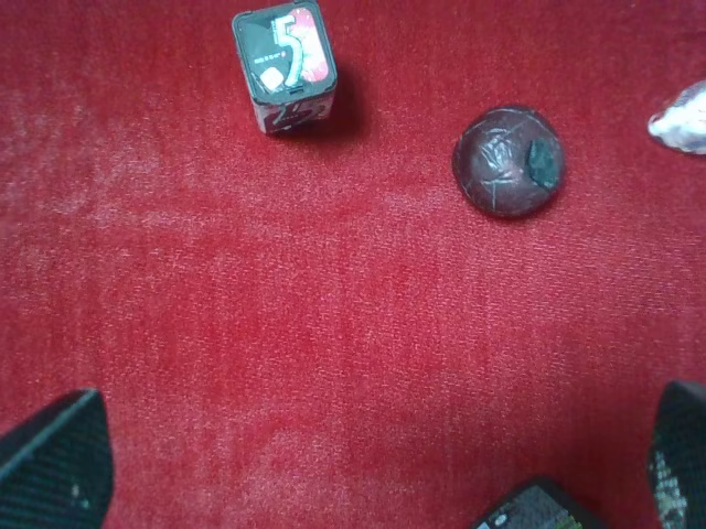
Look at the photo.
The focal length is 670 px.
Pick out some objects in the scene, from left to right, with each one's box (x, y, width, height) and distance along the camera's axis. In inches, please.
- black box: [232, 0, 106, 133], 12.2 in
- dark purple round fruit: [452, 106, 113, 112], 13.6 in
- silver foil object: [648, 80, 58, 74], 14.9 in

